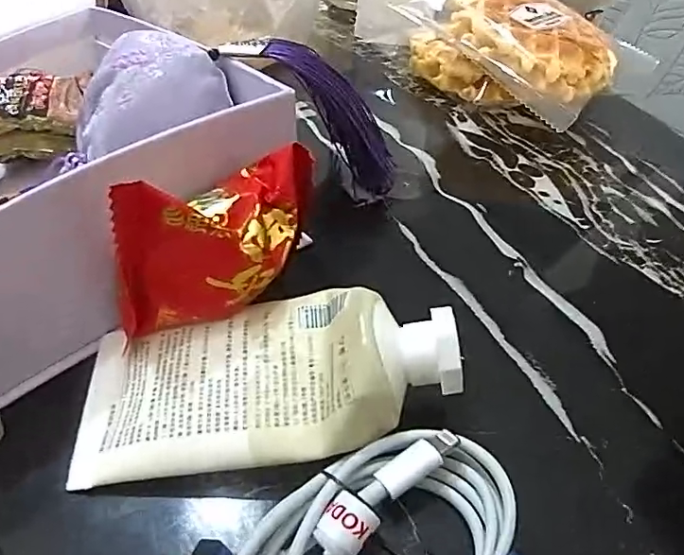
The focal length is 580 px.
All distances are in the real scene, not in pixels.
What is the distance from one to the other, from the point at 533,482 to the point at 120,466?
0.341 ft

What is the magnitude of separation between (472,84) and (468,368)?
0.609 feet

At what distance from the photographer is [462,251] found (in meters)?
0.202

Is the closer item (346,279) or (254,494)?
(254,494)

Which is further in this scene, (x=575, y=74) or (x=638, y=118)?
(x=638, y=118)

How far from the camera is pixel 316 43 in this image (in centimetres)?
38.1

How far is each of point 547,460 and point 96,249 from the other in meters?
0.134

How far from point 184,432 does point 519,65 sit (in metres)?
0.222

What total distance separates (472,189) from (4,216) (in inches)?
6.83

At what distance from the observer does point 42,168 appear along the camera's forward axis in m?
0.253

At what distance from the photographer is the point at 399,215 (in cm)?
21.8

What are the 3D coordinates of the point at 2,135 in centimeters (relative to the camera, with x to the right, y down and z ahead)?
(-15.1, -7.2, 22.6)

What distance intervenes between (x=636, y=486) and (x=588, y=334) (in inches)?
2.16

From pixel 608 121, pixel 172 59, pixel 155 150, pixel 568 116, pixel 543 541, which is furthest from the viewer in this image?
pixel 608 121

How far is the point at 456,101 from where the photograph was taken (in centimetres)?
30.3

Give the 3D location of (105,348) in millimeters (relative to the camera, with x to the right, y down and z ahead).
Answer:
(-70, 19, 161)

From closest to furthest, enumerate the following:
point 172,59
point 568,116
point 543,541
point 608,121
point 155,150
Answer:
point 543,541 → point 155,150 → point 172,59 → point 568,116 → point 608,121

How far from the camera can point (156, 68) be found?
0.609 feet

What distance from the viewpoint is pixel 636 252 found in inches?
8.12

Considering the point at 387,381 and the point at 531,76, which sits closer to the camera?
the point at 387,381

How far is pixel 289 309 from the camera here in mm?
152

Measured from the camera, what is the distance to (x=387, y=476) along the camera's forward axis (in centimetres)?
12.4

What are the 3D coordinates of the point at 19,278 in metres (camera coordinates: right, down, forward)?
(-0.086, -0.004, 0.139)
